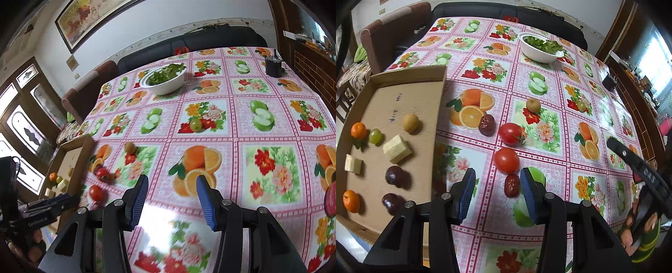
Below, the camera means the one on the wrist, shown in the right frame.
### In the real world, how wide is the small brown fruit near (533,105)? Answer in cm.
2.7 cm

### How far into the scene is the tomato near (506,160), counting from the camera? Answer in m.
0.155 m

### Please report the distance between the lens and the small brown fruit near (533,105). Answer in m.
0.215 m

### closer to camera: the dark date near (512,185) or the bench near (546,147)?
the dark date

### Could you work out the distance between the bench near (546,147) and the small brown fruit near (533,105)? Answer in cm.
7.5 cm

